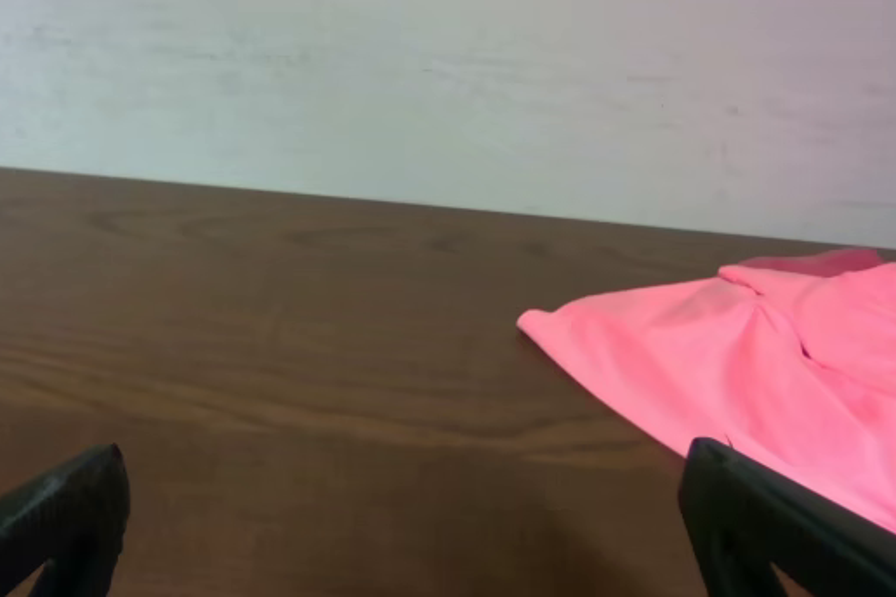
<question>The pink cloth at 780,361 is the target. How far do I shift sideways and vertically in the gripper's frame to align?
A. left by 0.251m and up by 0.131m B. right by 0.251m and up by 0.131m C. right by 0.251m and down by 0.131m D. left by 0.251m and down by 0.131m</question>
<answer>C. right by 0.251m and down by 0.131m</answer>
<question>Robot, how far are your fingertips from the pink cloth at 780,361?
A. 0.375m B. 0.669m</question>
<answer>A. 0.375m</answer>
